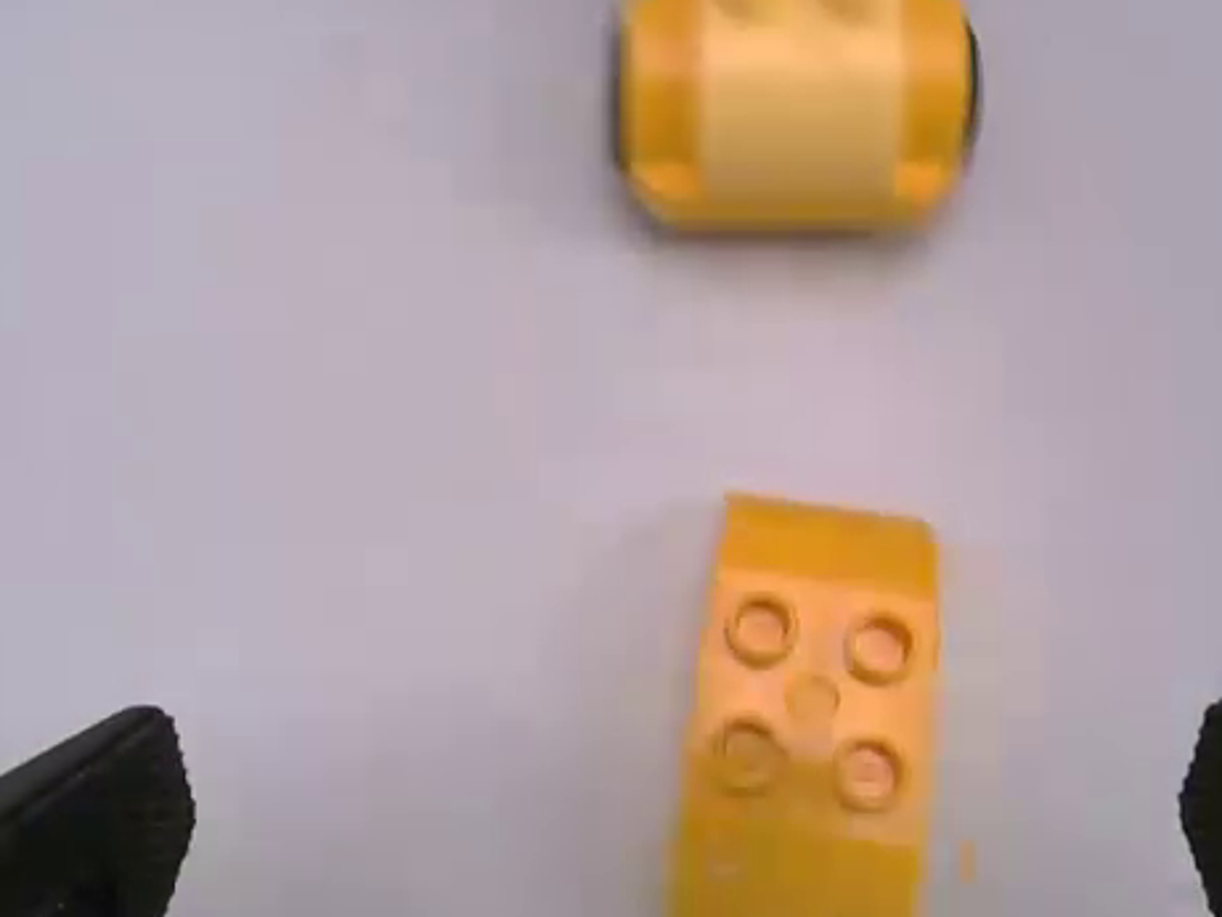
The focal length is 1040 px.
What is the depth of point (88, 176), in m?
0.193
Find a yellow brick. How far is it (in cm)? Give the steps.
Pixel: (804, 735)
Opposite edges: (689, 718), (934, 748)
Apparent span = sqrt((934 - 689)^2 + (748 - 718)^2) = 247 px
Real span ≈ 3.1 cm
Depth = focal length * real span / apparent span = 1040 * 3.1 / 247 = 13.1 cm
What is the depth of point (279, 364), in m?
0.177
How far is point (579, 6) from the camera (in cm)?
20.7
